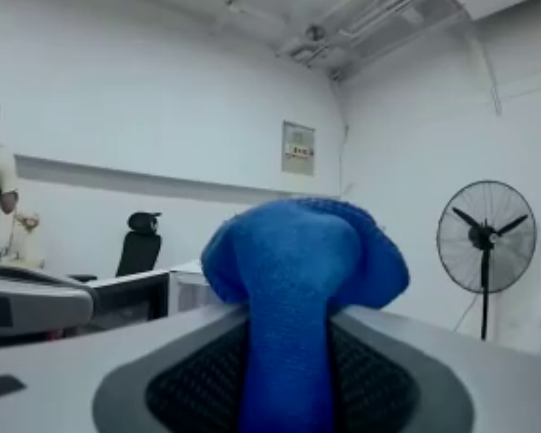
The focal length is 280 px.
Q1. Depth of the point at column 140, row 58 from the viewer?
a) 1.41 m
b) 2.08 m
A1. b)

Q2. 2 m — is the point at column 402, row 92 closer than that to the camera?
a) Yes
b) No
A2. b)

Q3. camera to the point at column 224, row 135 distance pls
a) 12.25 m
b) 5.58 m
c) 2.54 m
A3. c)

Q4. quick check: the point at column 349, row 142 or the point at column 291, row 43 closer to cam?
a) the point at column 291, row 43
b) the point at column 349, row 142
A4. a)

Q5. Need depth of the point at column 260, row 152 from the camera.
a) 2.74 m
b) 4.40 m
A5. a)

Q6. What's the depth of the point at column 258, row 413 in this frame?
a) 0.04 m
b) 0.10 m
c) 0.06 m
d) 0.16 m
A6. b)

